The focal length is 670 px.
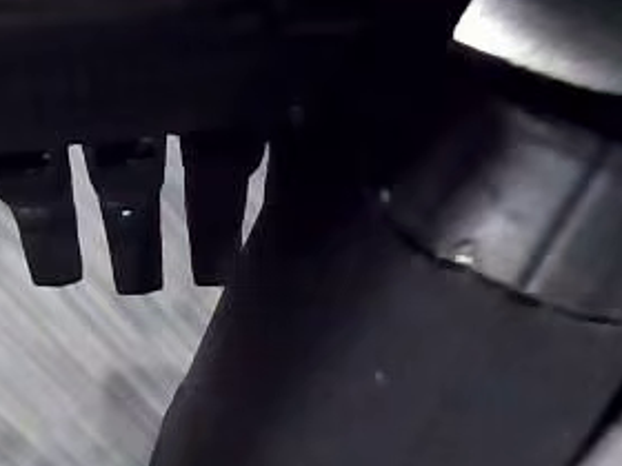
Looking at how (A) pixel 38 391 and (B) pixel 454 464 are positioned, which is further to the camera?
(A) pixel 38 391

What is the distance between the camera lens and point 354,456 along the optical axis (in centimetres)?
7.8

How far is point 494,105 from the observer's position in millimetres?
59

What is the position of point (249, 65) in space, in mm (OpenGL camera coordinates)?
(-6, 16, -67)

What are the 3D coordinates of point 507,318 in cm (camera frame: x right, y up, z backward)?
(1.7, -0.8, -6.5)

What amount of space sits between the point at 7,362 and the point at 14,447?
0.317 feet

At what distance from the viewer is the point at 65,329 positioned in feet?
2.190

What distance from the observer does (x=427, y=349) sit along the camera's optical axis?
0.068 m

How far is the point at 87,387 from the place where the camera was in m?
0.692

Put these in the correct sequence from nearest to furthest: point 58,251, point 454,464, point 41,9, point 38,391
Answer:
point 41,9
point 454,464
point 58,251
point 38,391

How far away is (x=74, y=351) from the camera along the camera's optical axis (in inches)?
26.64

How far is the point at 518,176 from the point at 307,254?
0.081 feet

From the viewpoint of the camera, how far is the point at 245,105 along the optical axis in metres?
0.073

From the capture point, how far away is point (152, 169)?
13.0cm

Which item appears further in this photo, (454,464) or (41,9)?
(454,464)

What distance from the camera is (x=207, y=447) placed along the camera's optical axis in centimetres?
9.1

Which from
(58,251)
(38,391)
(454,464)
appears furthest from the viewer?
(38,391)

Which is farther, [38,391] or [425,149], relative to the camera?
[38,391]

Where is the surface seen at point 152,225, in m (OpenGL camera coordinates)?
(-0.035, 0.002, -0.144)

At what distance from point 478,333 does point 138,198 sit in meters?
0.087

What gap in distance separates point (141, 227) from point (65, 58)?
82 millimetres
